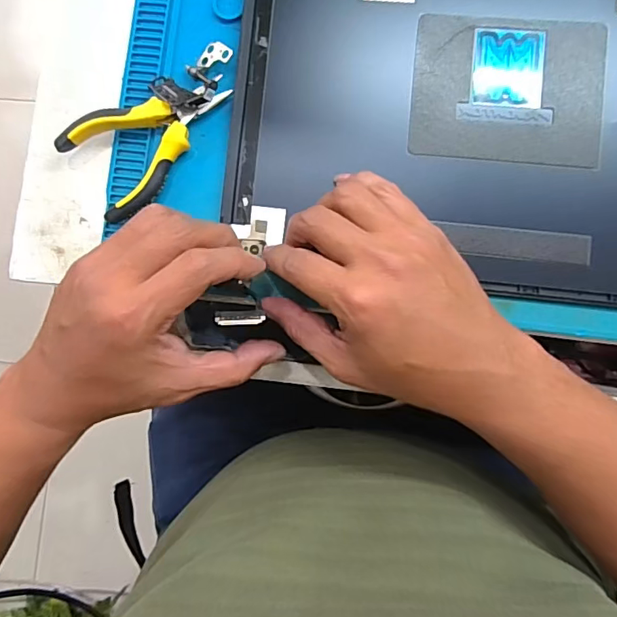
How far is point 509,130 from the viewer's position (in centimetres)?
32.6

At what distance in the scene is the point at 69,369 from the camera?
26.4cm

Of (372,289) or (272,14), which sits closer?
(372,289)

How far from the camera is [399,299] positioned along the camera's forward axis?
0.831 feet

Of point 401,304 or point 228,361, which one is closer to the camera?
point 401,304

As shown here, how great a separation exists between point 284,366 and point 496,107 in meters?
0.227

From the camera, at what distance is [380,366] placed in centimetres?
27.2

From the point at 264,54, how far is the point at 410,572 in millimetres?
327

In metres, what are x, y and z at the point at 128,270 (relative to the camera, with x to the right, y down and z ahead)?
(-0.095, -0.021, 0.253)

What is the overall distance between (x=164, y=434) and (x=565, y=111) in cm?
45.2

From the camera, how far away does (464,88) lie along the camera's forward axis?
1.068 ft

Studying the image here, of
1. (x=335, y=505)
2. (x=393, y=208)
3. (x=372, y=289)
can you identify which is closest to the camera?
(x=372, y=289)

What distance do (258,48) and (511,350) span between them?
0.252 metres

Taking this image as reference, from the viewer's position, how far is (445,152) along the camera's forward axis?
32.7cm

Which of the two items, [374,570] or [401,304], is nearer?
[401,304]

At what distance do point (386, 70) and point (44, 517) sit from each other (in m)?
1.161

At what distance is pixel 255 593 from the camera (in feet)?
0.860

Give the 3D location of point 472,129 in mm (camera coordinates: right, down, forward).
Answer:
(108, -121, 326)

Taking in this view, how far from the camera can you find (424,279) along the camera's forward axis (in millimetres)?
260

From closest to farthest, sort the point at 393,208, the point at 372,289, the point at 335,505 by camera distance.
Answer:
the point at 372,289
the point at 393,208
the point at 335,505

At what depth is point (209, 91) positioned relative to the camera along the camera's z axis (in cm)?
31.8

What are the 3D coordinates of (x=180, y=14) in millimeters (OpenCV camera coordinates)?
(-93, -214, 331)

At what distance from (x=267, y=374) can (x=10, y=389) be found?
0.531ft
